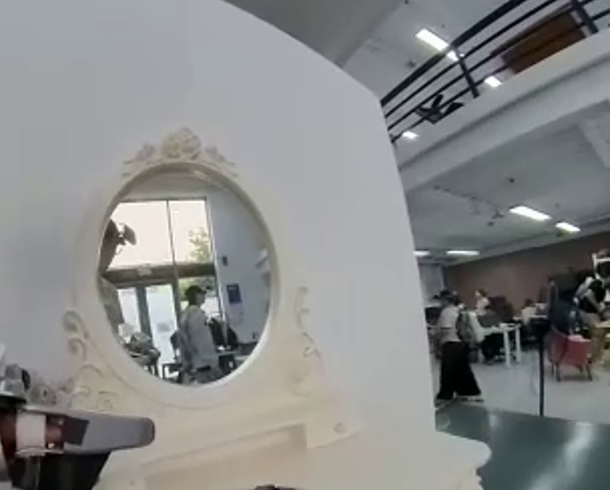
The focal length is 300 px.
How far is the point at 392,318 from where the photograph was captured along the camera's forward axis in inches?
40.29

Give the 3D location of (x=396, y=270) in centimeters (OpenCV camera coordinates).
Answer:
(33.3, 8.2, 111.0)

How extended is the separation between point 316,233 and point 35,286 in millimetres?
740

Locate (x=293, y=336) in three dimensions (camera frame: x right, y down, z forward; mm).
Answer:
(-27, 238, 778)

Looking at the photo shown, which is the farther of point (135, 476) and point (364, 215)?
point (364, 215)

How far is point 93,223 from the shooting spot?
62.2 cm

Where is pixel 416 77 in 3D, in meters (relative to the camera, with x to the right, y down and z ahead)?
(1.222, -1.905, 3.365)

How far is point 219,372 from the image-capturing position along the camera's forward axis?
2.253 feet

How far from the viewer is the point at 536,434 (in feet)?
5.76

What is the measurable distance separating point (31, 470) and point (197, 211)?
730mm

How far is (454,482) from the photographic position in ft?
1.36

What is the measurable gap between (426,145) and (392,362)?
2.75 metres

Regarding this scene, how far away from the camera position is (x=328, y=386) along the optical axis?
30.43 inches

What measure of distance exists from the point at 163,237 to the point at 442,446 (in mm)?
833

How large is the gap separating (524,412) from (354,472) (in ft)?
9.38

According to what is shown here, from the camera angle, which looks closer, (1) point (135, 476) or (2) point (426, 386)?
(1) point (135, 476)

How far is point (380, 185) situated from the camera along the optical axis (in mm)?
1191

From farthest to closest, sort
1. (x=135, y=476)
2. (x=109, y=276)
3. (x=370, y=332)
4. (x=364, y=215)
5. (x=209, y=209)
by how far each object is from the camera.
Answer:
(x=364, y=215) > (x=370, y=332) > (x=209, y=209) > (x=109, y=276) > (x=135, y=476)

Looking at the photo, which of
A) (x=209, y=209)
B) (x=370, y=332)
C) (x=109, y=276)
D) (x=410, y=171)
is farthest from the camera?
(x=410, y=171)

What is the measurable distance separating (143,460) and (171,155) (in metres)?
0.71

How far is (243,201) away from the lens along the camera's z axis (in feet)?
2.76

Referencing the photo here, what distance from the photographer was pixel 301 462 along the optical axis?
0.53 meters

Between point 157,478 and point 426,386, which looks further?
point 426,386
